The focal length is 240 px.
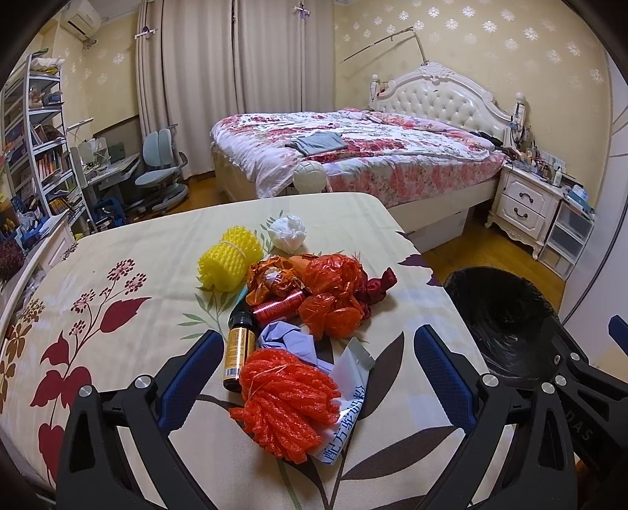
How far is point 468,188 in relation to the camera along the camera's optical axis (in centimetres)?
117.3

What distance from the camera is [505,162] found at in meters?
1.25

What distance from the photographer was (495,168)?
4.032 ft

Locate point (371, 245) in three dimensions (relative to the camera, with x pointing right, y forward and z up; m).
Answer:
(0.075, 0.320, 0.024)

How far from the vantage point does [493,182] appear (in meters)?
1.35

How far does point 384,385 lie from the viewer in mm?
171

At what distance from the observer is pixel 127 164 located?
149.7 centimetres

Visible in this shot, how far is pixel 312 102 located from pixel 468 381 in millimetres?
3424

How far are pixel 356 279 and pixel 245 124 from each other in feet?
6.05

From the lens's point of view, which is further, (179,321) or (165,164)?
(165,164)

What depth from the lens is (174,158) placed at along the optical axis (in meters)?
2.02

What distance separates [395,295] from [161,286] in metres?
0.28

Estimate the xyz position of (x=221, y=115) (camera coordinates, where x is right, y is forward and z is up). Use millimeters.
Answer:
(-1086, 2250, 1712)

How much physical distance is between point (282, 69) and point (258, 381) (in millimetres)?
3268

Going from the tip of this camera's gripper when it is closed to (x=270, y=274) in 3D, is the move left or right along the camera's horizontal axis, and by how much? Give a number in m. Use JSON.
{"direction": "left", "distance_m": 0.040}

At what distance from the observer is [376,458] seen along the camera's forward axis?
0.12 metres

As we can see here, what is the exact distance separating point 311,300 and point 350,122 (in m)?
1.76

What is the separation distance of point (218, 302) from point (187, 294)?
0.05 metres

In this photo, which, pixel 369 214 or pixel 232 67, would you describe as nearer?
pixel 369 214

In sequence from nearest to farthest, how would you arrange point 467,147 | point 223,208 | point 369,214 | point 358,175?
point 369,214 → point 223,208 → point 358,175 → point 467,147

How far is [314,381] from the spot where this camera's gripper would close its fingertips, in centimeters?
3.5

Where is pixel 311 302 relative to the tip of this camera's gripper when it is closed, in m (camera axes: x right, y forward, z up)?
(-0.003, 0.067, 0.003)

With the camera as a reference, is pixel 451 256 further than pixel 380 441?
Yes

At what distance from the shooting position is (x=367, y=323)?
22.1 centimetres

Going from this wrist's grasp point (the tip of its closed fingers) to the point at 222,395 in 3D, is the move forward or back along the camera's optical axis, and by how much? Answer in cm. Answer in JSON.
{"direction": "forward", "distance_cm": 3.2}

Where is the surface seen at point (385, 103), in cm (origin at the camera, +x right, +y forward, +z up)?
(83.7, 234.6, 192.1)

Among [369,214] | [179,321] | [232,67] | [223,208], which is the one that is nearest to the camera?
[179,321]
